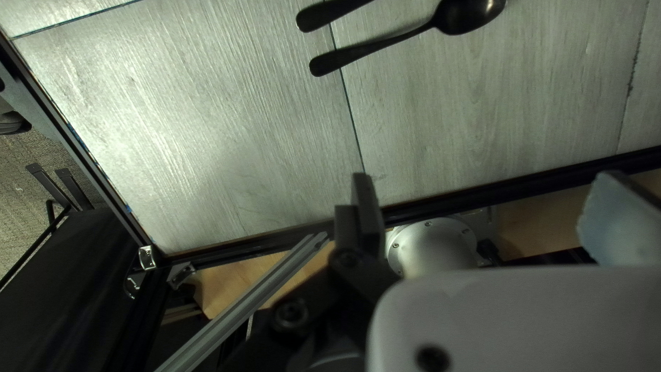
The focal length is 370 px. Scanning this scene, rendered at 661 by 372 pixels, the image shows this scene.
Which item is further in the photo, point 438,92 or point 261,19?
point 438,92

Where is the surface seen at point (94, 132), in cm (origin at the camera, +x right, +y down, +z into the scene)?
(-26.6, -5.9, 42.2)

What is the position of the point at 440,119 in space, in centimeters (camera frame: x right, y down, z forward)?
(13.0, -7.4, 42.6)

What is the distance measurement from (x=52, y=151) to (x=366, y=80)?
1.506 metres

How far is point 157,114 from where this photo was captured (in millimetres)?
412

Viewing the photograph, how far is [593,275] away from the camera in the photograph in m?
0.082

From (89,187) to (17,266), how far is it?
36.7 centimetres

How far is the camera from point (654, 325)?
71mm

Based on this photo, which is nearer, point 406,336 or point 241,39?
point 406,336

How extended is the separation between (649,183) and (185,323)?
27.69 inches

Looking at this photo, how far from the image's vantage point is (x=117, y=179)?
46.0cm

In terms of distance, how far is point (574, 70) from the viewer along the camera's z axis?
39.7 cm

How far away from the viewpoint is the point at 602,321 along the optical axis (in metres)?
0.072

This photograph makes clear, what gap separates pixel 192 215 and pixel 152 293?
0.116 metres

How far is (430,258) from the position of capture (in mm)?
456

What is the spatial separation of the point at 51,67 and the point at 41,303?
1.051 m

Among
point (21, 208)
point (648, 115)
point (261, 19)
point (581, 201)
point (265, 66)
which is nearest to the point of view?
point (261, 19)

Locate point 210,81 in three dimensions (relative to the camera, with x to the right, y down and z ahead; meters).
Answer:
(-0.124, -0.109, 0.392)

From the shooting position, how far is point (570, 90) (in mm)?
410

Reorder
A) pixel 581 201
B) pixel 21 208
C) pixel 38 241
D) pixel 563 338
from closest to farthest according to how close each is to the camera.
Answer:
pixel 563 338, pixel 581 201, pixel 38 241, pixel 21 208

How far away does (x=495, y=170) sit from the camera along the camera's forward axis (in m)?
0.468

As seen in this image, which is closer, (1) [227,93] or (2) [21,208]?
(1) [227,93]

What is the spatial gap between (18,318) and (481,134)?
1336 millimetres
